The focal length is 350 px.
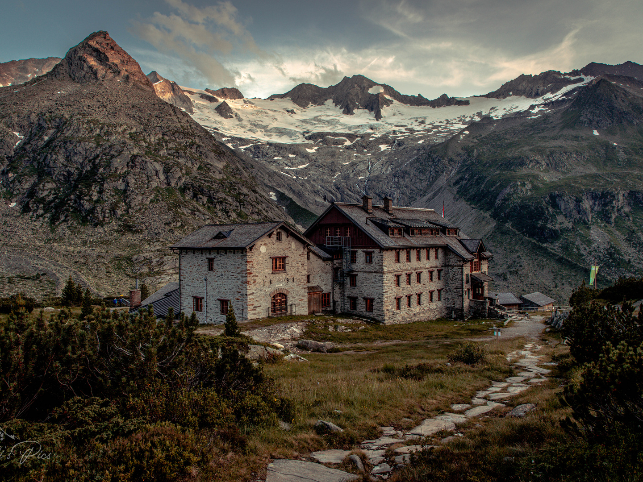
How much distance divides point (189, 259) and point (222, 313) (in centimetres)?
638

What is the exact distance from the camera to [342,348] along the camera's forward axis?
24.4 m

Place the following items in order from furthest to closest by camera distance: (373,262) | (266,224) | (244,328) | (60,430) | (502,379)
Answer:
(373,262) > (266,224) > (244,328) > (502,379) > (60,430)

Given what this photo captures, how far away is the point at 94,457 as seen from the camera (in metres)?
5.79

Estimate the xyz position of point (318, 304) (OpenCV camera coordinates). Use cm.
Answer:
(-41, 677, 3714)

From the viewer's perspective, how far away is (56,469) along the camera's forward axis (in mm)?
5455

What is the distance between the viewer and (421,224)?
45484mm

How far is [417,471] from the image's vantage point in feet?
21.4

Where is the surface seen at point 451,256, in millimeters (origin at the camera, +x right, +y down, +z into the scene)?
(16787, 2054, 46009)

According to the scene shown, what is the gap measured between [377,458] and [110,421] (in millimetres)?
5522

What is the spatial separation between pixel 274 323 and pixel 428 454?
2240cm

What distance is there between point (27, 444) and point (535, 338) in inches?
1288

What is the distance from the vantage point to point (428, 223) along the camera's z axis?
4762 cm

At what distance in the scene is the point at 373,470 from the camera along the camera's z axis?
6.92 metres

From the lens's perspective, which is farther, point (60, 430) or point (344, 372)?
point (344, 372)

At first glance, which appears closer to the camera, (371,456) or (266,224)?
(371,456)

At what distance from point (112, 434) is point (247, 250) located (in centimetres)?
2316

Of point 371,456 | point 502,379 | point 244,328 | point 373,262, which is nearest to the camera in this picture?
point 371,456

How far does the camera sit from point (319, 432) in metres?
8.76

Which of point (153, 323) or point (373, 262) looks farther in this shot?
point (373, 262)

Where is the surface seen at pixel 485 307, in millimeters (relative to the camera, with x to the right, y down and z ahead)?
(21415, 8747, 46715)

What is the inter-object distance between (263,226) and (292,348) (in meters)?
12.8

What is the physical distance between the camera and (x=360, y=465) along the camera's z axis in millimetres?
7014
